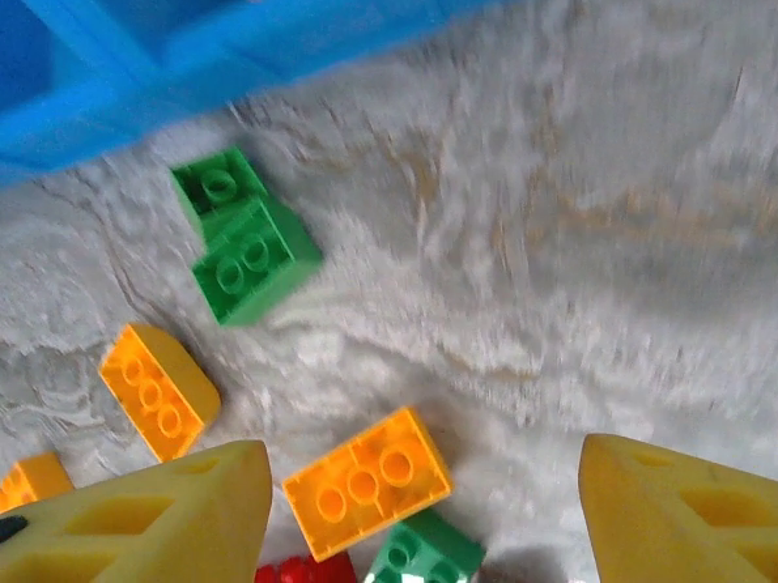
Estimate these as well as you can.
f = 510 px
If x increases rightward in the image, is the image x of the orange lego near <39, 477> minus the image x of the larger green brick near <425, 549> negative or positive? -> negative
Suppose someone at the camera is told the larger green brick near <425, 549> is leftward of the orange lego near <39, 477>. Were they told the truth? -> no
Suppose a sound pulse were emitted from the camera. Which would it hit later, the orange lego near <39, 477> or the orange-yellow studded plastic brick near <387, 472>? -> the orange lego
